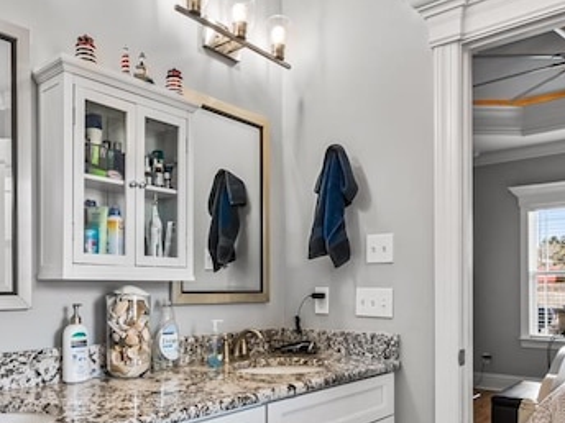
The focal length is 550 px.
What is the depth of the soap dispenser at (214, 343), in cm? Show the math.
Endpoints: (215, 319), (214, 368)
Real size ≈ 19.4 cm
Apparent size = √((215 - 214)² + (368 - 319)²) = 49 px
Depth = focal length × real size / apparent size = 550 × 19.4 / 49 = 217.8 cm
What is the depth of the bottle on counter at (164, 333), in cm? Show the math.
Endpoints: (166, 302), (166, 369)
Real size ≈ 23.6 cm
Apparent size = 369 - 302 = 67 px
Depth = focal length × real size / apparent size = 550 × 23.6 / 67 = 193.7 cm
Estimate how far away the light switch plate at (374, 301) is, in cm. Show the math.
Endpoints: (355, 302), (393, 302)
Real size ≈ 15.3 cm
Apparent size = 393 - 355 = 38 px
Depth = focal length × real size / apparent size = 550 × 15.3 / 38 = 221.4 cm
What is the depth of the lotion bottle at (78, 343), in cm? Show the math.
Endpoints: (76, 303), (76, 383)
Real size ≈ 24.2 cm
Apparent size = 383 - 303 = 80 px
Depth = focal length × real size / apparent size = 550 × 24.2 / 80 = 166.4 cm
